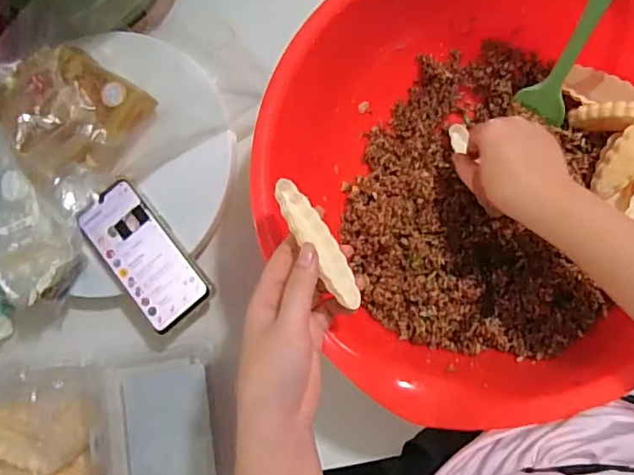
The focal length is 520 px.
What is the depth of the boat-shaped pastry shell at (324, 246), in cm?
38.2
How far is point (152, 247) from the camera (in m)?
0.557
